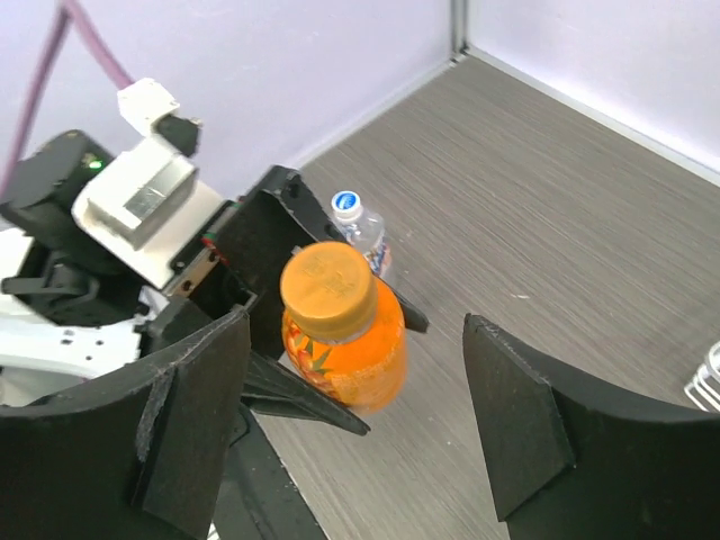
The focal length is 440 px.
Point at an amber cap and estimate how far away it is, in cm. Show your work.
Location: (329, 289)
Edges: (307, 247), (351, 335)
Size in the image = √((351 − 307)² + (335 − 247)²) = 98 px
Actual size ≈ 4.3 cm
Depth = focal length × actual size / size in the image = 440 × 4.3 / 98 = 19.3 cm
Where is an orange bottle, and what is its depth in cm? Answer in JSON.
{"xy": [343, 323], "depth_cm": 18.4}
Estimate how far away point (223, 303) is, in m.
0.252
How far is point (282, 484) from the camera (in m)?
0.523
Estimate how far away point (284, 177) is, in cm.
23.6
